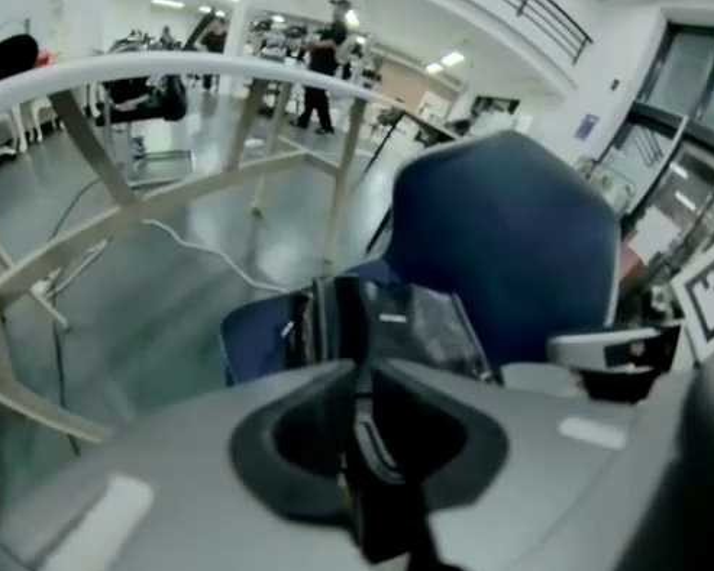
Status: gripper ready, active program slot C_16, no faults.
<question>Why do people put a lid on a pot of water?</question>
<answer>A lid traps heat so the water boils faster.</answer>
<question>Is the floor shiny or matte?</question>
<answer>Shiny, with light reflections.</answer>
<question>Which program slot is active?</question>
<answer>C_16</answer>
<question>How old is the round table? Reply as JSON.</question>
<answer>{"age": null, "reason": "can't tell from a photo"}</answer>
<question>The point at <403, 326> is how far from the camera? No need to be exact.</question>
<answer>267 mm.</answer>
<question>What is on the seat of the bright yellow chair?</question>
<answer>The chair is dark blue; a black bag-like item is on it.</answer>
